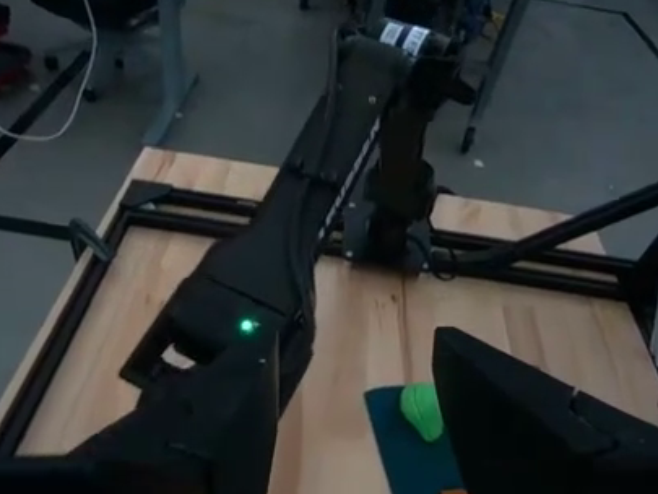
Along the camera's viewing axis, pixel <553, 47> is 3760 millimeters out.
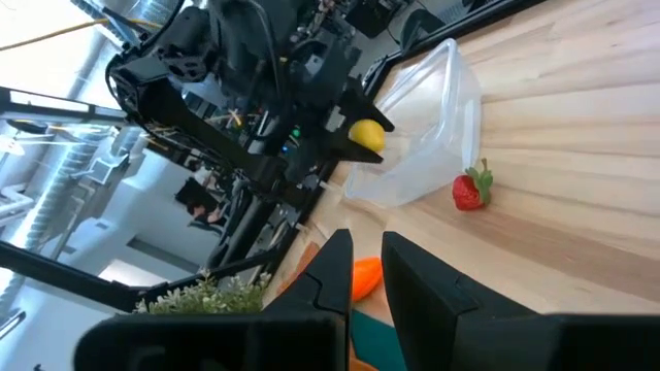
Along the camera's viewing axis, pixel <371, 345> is 338 millimeters out.
